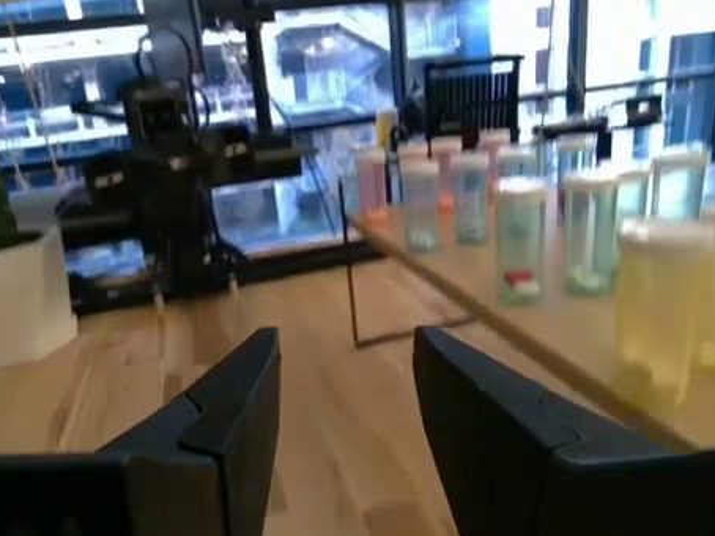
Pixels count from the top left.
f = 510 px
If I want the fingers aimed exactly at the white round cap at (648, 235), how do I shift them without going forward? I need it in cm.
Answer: Right by 9.7 cm / up by 0.6 cm
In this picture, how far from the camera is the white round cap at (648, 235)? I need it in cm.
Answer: 15.9 cm
